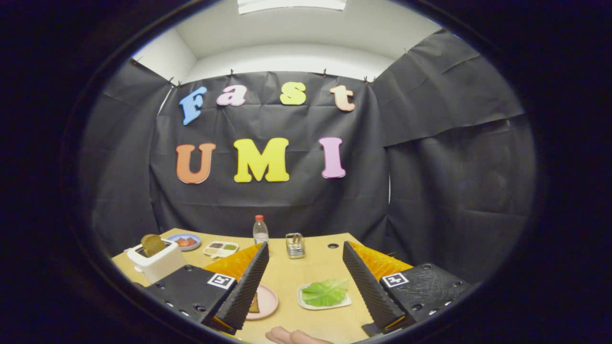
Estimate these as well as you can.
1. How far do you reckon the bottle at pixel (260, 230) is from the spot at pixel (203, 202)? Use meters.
About 0.581 meters.
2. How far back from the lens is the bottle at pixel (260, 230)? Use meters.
Around 0.548 meters.
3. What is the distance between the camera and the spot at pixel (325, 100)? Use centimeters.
It's about 103.9 centimeters away.
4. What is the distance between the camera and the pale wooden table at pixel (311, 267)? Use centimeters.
50.3 centimeters.
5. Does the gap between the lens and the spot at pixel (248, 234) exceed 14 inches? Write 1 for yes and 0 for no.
1
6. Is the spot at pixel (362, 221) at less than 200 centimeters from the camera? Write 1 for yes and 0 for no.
1
